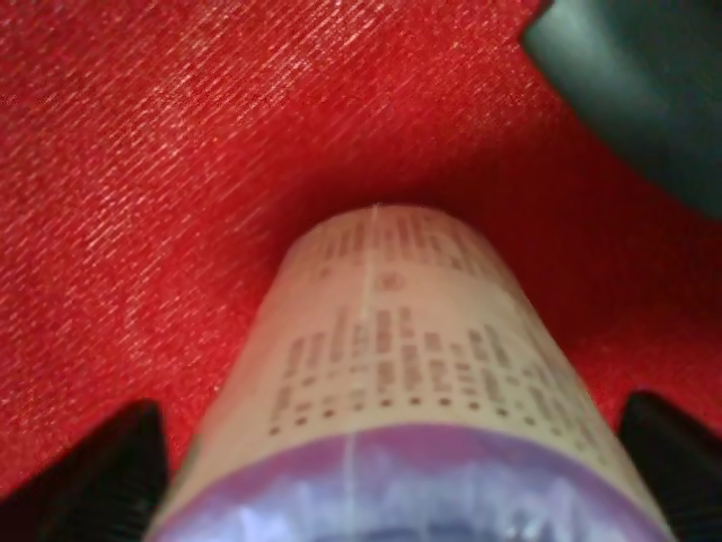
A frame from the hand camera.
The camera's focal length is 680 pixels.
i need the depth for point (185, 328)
About 6.9 inches from the camera.
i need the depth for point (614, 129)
About 4.0 inches from the camera.
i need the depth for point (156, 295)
About 6.8 inches from the camera.
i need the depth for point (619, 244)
About 6.7 inches from the camera.
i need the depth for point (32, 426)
About 7.3 inches from the camera.
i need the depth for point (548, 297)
About 6.9 inches from the camera.
